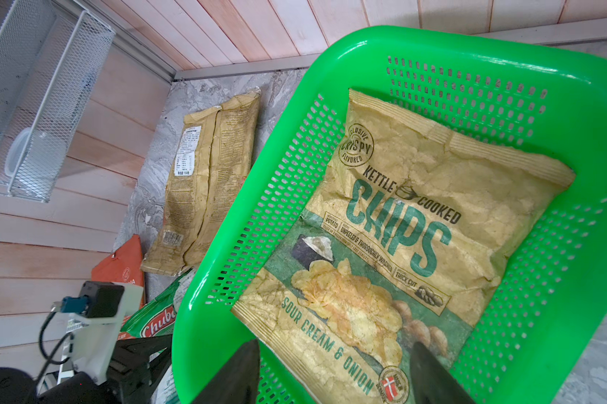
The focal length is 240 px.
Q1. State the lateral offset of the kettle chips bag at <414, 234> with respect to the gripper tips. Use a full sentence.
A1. The left-right offset of the kettle chips bag at <414, 234> with respect to the end effector is 7.2 centimeters right.

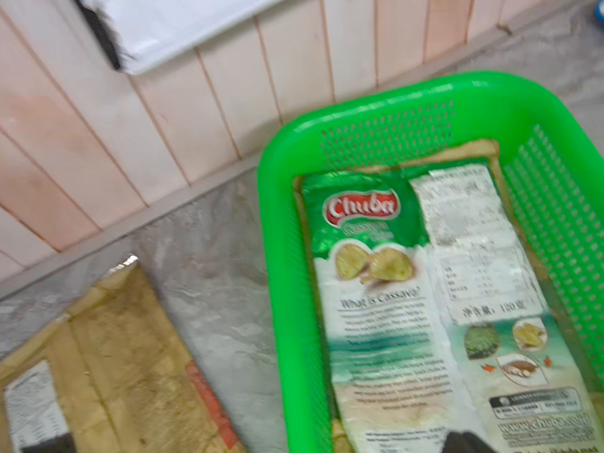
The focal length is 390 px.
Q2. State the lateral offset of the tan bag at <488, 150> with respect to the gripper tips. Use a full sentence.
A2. The left-right offset of the tan bag at <488, 150> with respect to the end effector is 22.1 centimeters right.

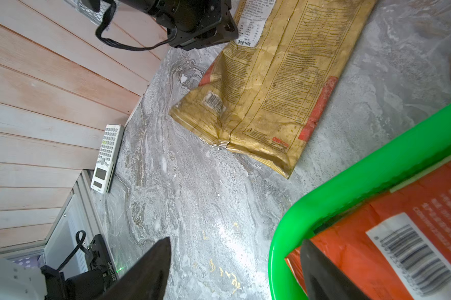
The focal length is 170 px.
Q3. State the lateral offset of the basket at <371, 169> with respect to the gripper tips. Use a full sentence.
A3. The left-right offset of the basket at <371, 169> with respect to the end effector is 9.1 centimeters right.

